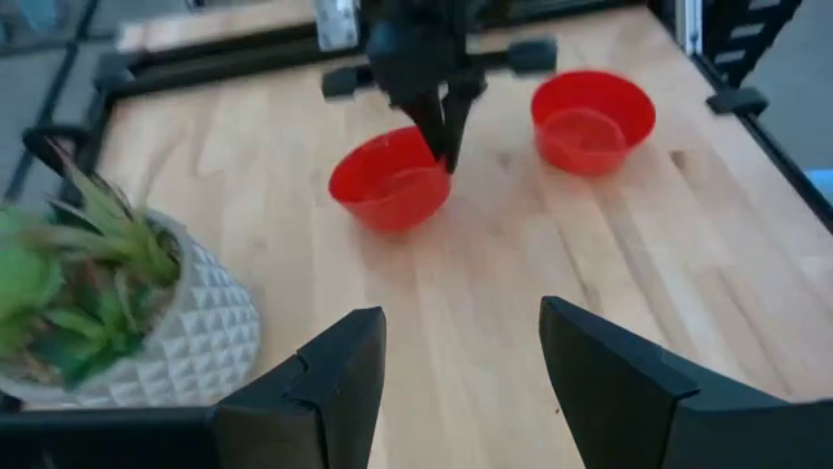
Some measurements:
the green plant seen at x=87, y=258 observed depth (inches):
9.5
distance from the red mini bowl seen at x=594, y=115 to the green plant seen at x=87, y=258 (inches):
18.5
the red mini bowl seen at x=594, y=115 camera depth (inches):
18.3
breadth of the red mini bowl seen at x=594, y=115 (inches):
4.6
